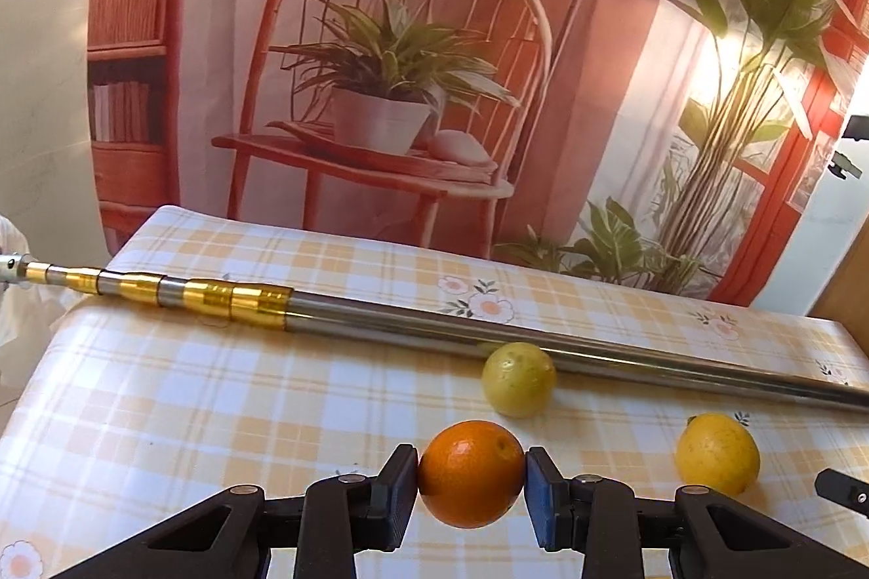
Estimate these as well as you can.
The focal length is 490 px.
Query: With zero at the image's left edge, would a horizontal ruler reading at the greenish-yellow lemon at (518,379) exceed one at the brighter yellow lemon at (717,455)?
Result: no
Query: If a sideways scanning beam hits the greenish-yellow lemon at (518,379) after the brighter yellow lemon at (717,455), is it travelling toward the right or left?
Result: left
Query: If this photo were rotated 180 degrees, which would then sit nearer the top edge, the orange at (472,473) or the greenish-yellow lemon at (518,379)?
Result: the orange
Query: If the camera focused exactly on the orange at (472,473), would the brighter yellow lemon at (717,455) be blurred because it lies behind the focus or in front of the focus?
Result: behind the focus
